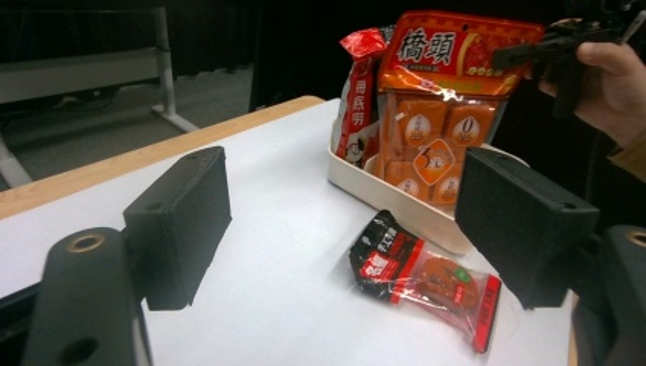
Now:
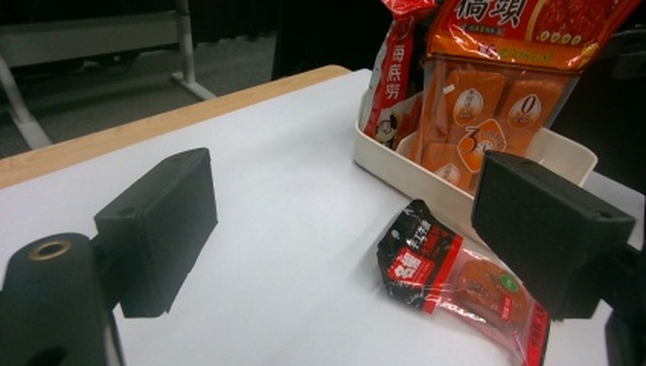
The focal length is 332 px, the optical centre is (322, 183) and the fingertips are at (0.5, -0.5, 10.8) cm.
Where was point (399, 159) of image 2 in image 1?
[367, 176]
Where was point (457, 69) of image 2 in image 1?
[405, 100]
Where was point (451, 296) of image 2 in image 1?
[413, 288]
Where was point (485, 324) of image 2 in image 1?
[443, 310]
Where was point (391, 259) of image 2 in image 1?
[363, 261]
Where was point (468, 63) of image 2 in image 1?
[413, 94]
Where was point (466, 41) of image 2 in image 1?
[410, 78]
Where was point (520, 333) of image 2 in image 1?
[470, 314]
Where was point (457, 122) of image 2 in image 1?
[410, 143]
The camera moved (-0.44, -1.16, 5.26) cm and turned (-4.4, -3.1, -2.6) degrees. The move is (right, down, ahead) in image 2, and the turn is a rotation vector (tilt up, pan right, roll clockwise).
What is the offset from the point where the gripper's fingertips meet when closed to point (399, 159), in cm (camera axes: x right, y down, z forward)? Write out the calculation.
In image 1: (367, 176)
Lens distortion: small, but the point shifts too little to triangulate reliably
Depth by eye ~ 36.1 cm
Right of the camera = (x - centre x) * depth / focal length = (399 - 322) * 36.1 / 332 = 8.4 cm
Down from the camera = (y - centre y) * depth / focal length = (159 - 183) * 36.1 / 332 = -2.6 cm
Offset = (right, down, depth) - fingertips = (8.4, -2.6, 36.1) - (0.5, -0.5, 10.8) = (7.9, -2.1, 25.3) cm
If I closed now, would that point be between the fingertips? no
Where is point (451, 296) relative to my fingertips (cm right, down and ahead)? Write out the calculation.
In image 1: (413, 288)
Lens distortion: small
Corrected for the turn = (413, 288) rotated by (4.4, 3.1, 2.6) degrees = (426, 266)
Shift in y = 266 - 296 = -30 px
Pixels from centre = 266 - 183 = 83 px
Depth = (focal length * move down - pixels from centre * move ahead) / shift = (332 * (-1.16) - 83 * 5.26) / (-30) = (-385.12 - 436.58) / (-30) = -821.7 / (-30) = 27.4 cm
Right of the camera = (x - centre x) * depth / focal length = (451 - 322) * 27.4 / 332 = 10.6 cm
Down from the camera = (y - centre y) * depth / focal length = (296 - 183) * 27.4 / 332 = 9.3 cm
Offset = (right, down, depth) - fingertips = (10.6, 9.3, 27.4) - (0.5, -0.5, 10.8) = (10.1, 9.8, 16.6) cm
If I closed now, would that point be between the fingertips? no
